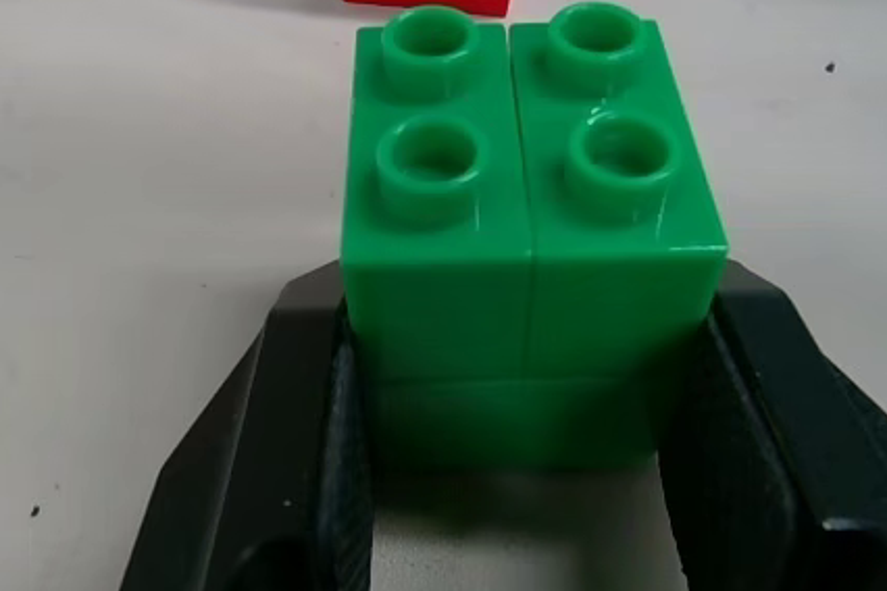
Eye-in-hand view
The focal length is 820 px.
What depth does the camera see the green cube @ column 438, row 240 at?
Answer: around 7.1 cm
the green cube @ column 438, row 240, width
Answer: around 1.6 cm
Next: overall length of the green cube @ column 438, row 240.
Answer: around 3.9 cm
